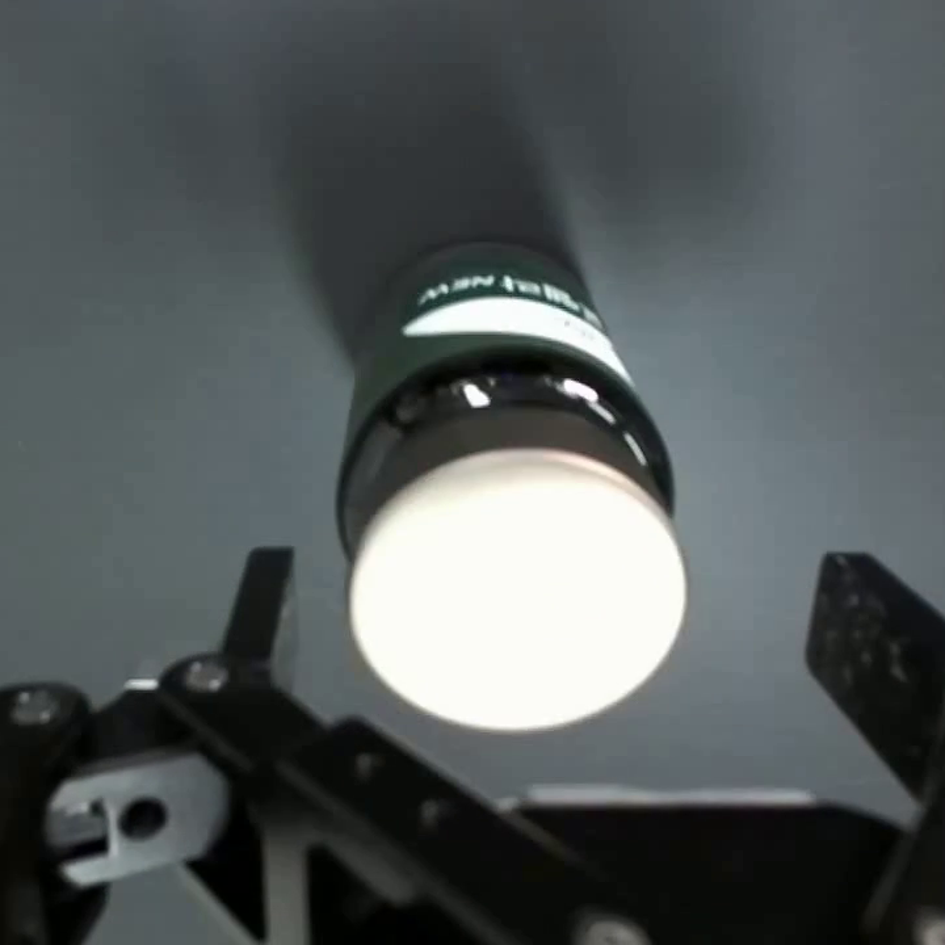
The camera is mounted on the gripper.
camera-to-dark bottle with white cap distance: 144 millimetres
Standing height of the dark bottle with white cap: 120 millimetres
